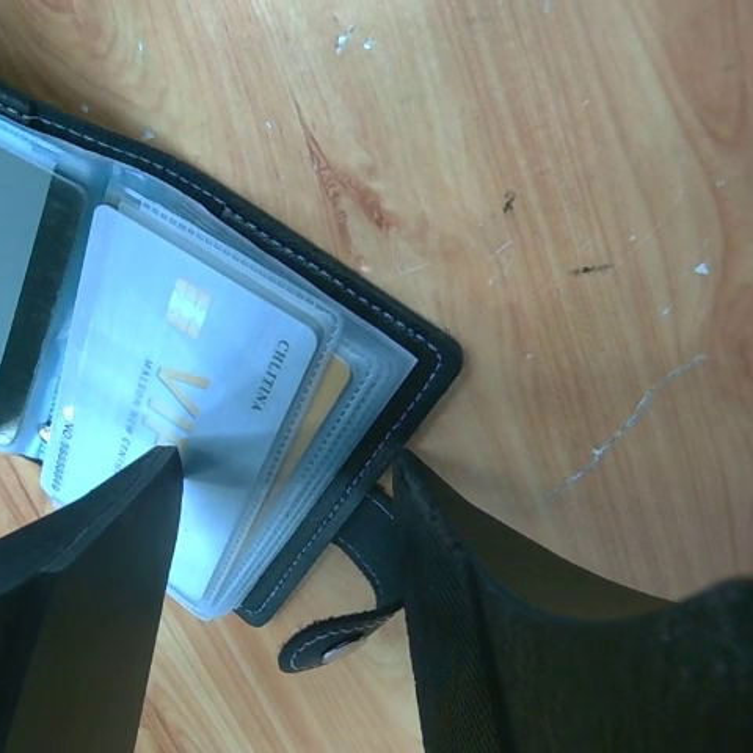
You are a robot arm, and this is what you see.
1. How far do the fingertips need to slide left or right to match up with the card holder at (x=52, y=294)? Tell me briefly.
5.2 centimetres left, more or less.
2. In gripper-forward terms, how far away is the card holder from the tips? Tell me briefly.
The card holder is 3.0 centimetres ahead.
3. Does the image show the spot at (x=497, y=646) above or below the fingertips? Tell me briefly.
In the image, the spot at (x=497, y=646) is below the fingertips.
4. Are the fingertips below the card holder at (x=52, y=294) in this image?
Yes.
